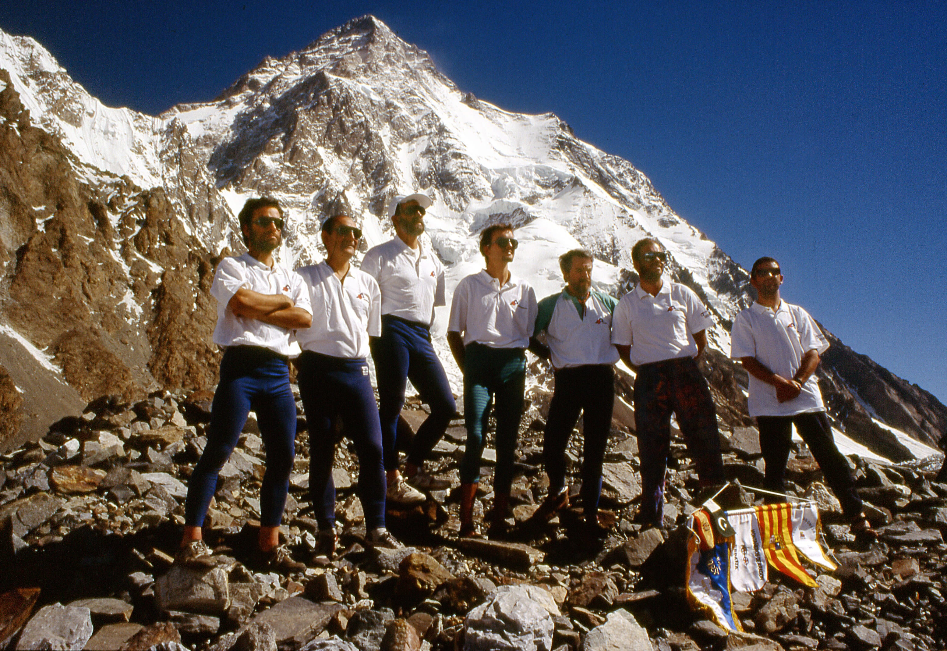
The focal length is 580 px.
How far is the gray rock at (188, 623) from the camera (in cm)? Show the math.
Opposite edges: (165, 617), (220, 625)
True size: about 28.8 cm
Size in pixels = sqrt((220 - 165)^2 + (625 - 617)^2) = 56 px
Distance = focal length * true size / size in pixels = 580 * 28.8 / 56 = 298.3 cm
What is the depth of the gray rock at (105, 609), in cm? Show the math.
Opposite edges: (69, 606), (133, 606)
True size: about 33.7 cm
Size in pixels = 133 - 69 = 64 px
Distance = focal length * true size / size in pixels = 580 * 33.7 / 64 = 305.4 cm
